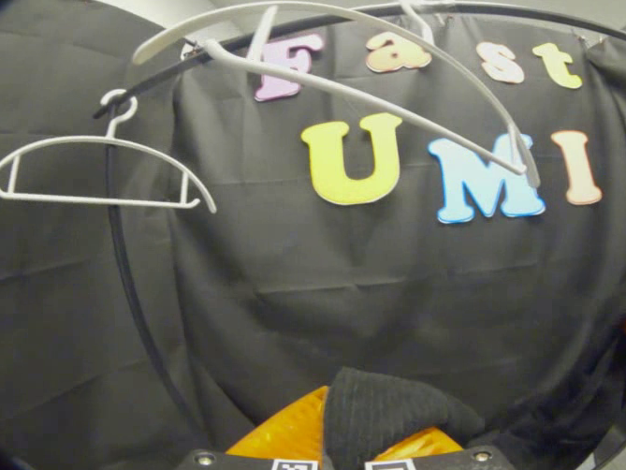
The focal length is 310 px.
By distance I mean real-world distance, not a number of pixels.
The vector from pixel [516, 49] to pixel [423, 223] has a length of 0.858 m.
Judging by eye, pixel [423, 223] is 0.790 m from the camera.
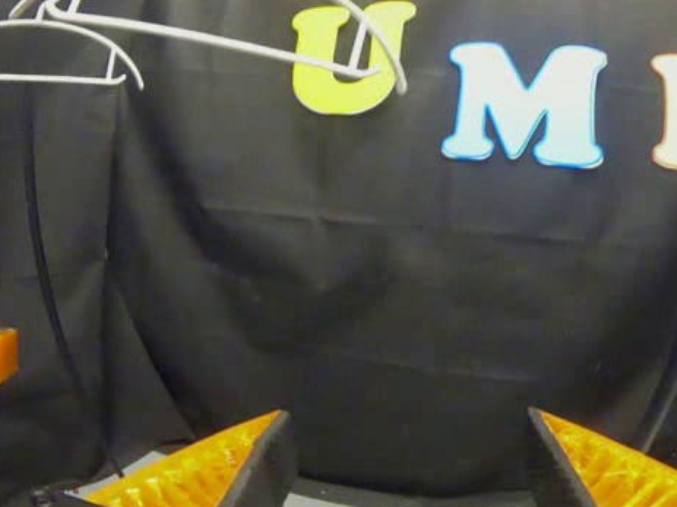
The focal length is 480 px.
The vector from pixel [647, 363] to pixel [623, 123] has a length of 0.610 m.
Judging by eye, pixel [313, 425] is 1.150 m from the camera.
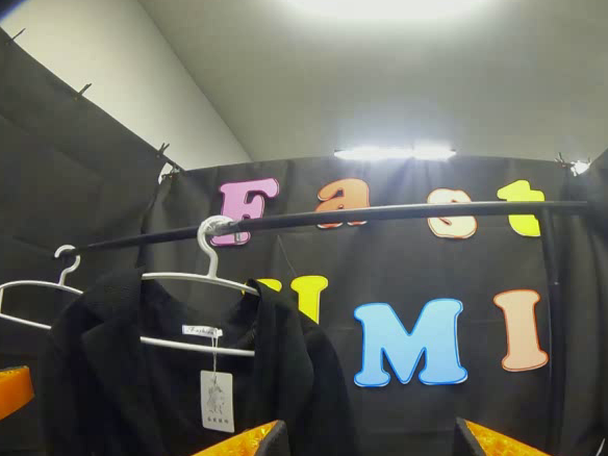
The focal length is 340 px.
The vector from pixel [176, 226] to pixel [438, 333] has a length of 1.096 m.
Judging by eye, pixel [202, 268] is 1.179 m from the camera.
